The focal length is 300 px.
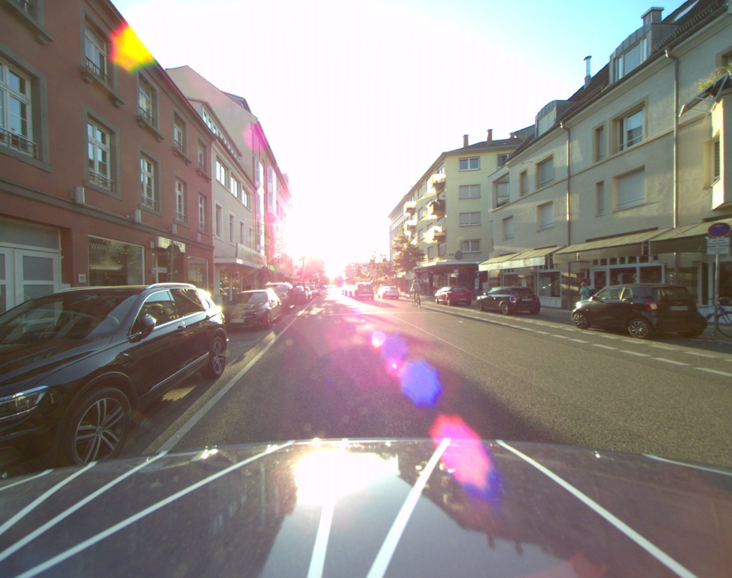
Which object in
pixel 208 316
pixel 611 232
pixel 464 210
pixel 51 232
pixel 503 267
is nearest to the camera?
pixel 208 316

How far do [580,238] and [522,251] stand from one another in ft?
16.2

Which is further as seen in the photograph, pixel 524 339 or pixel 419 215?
pixel 419 215

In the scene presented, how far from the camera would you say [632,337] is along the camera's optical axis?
924 centimetres

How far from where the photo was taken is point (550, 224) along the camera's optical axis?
63.7 feet

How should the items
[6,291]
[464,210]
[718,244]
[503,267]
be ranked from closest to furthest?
1. [6,291]
2. [718,244]
3. [503,267]
4. [464,210]

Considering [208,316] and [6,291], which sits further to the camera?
[6,291]

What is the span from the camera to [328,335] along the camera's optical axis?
9774mm

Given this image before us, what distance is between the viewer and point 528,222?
834 inches

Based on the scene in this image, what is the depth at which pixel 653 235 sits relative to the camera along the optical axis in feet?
43.8

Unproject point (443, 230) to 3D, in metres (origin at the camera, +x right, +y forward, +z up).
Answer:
(8.79, 35.31, 6.72)

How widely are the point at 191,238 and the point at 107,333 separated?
1127cm

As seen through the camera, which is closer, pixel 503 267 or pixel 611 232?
pixel 611 232

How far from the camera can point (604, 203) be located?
15.8m

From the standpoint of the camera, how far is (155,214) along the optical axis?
426 inches

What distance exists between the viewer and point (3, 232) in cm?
585

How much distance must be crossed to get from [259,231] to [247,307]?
19.1 metres

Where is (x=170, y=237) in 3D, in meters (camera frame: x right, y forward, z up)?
(-7.97, 11.69, 2.09)

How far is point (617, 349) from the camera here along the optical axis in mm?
8167

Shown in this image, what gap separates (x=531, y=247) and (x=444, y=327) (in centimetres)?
1339

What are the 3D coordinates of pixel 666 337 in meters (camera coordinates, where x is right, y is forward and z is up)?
(9.09, 9.84, -1.47)

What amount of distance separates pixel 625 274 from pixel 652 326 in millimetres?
7786

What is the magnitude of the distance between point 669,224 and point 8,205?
20.5 m
